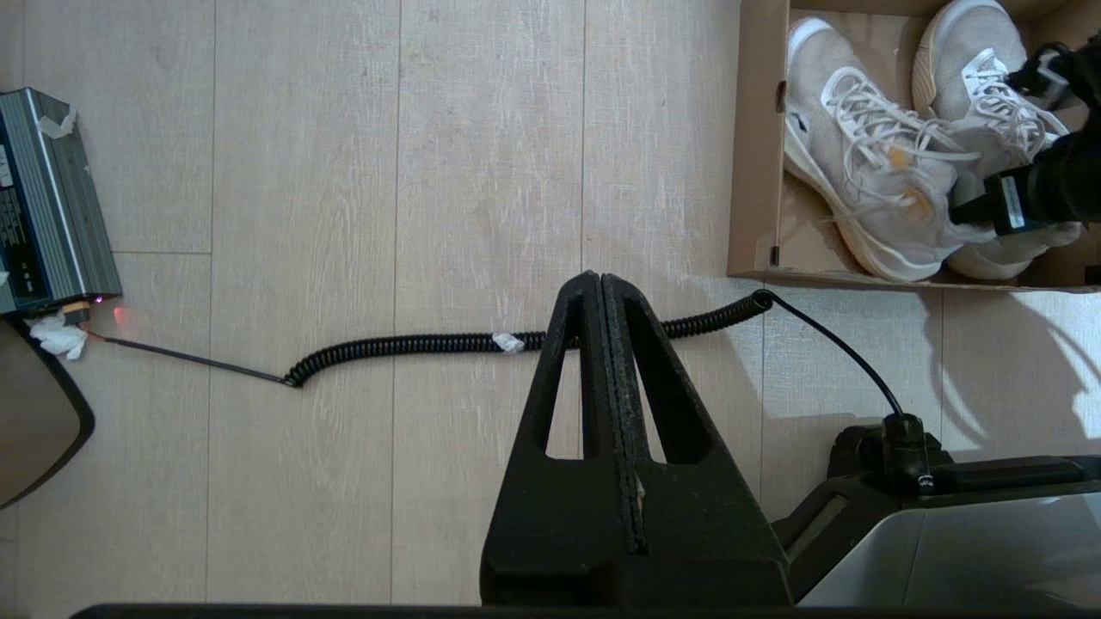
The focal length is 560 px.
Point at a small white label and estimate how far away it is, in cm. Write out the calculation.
Location: (1015, 211)
Edges: (1007, 177), (1018, 228)
Span in the image = √((1018 − 1007)² + (228 − 177)²) = 52 px
Actual span ≈ 4.3 cm
Distance = focal length × actual span / span in the image = 560 × 4.3 / 52 = 46.3 cm
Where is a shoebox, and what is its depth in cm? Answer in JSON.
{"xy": [892, 28], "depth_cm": 62.9}
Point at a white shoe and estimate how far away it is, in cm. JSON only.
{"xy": [968, 50], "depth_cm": 57.5}
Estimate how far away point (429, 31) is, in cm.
62.9
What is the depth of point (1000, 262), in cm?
54.9
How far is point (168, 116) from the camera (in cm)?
61.8
